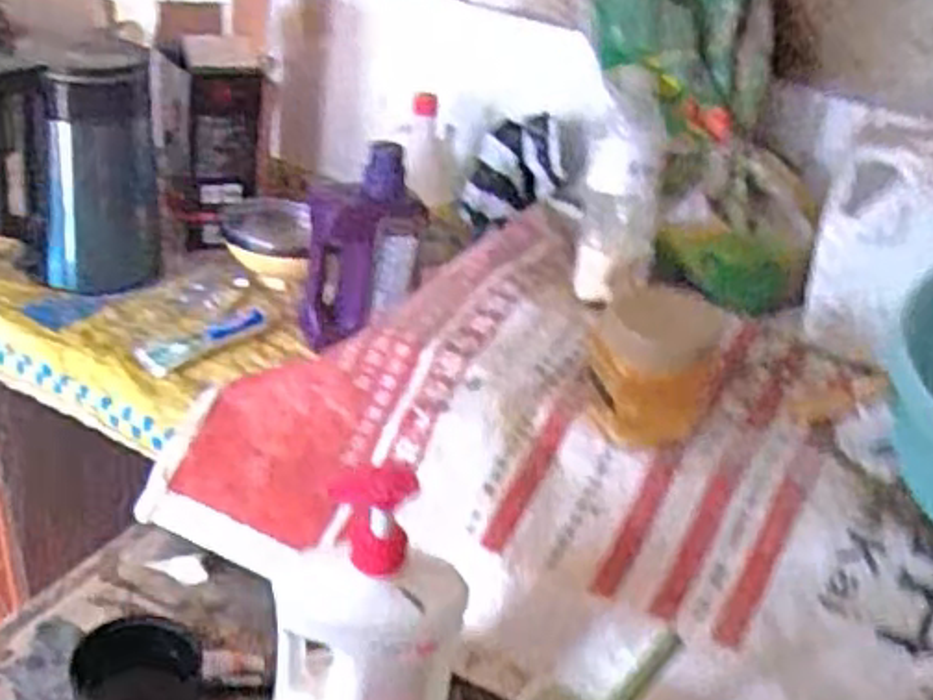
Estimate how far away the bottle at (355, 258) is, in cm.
105.8
